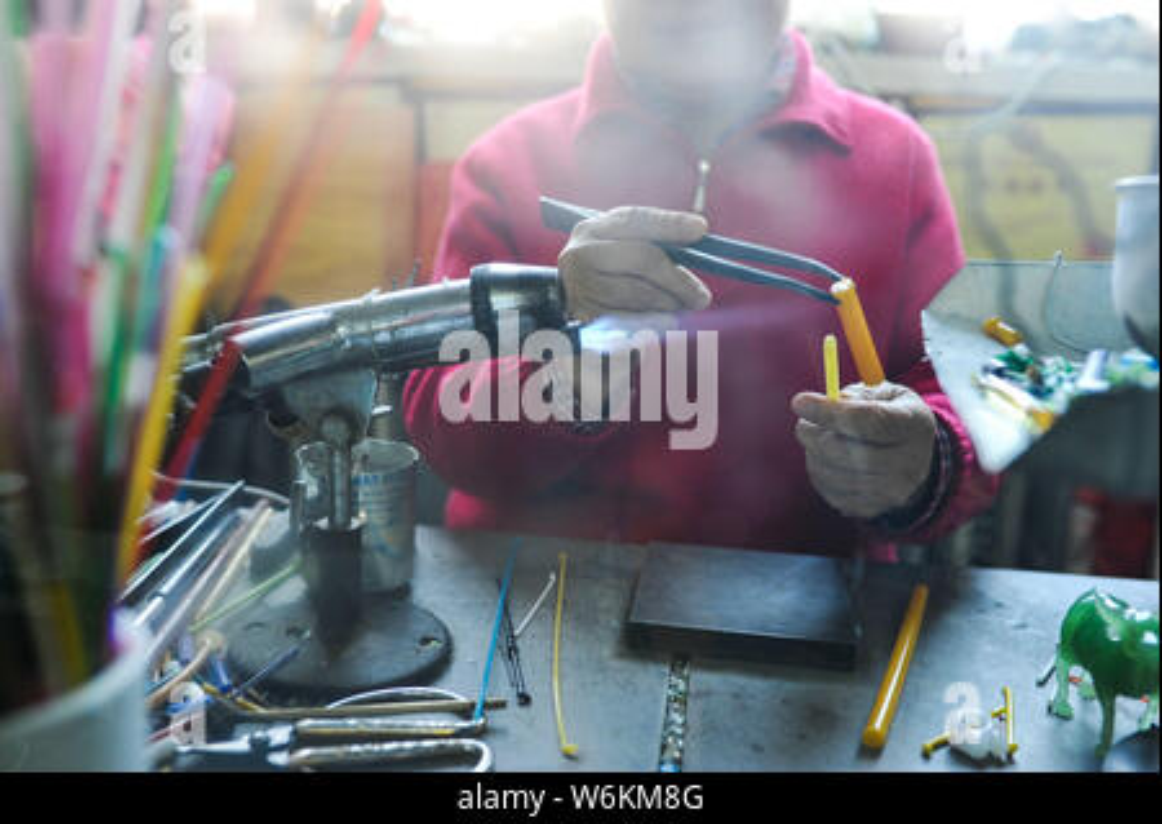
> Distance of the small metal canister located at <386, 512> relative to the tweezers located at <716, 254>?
31.3 centimeters
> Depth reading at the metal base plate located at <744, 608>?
108.2 centimeters
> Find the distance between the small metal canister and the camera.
114.0 centimeters
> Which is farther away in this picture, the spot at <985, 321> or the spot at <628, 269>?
The spot at <628, 269>
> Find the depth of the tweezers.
108.4 centimeters
